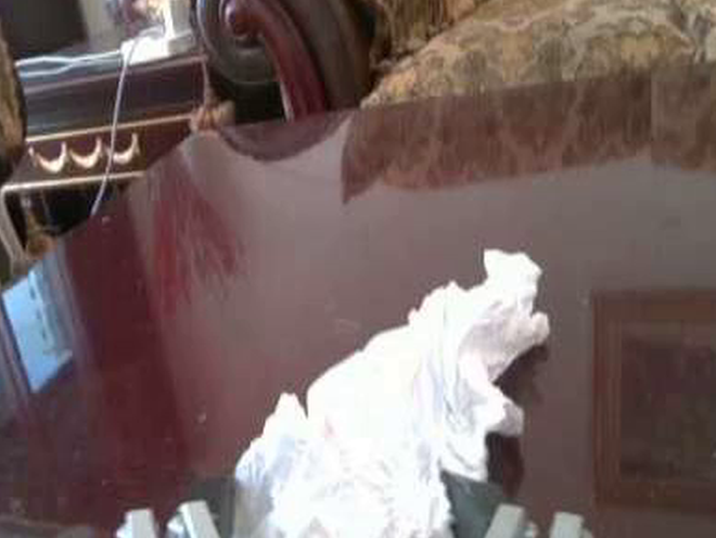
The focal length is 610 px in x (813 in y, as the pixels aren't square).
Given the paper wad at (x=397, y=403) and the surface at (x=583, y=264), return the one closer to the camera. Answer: The paper wad at (x=397, y=403) is the nearer one.
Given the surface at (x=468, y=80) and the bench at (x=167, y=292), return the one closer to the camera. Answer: The bench at (x=167, y=292) is the nearer one.
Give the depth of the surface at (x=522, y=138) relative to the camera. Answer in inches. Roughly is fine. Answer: I'd say 20in.
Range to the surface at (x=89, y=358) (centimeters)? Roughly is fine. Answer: Maybe 33cm.
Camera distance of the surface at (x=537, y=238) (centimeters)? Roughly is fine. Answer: It's roughly 37cm from the lens.
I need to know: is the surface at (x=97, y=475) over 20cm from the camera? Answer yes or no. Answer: yes
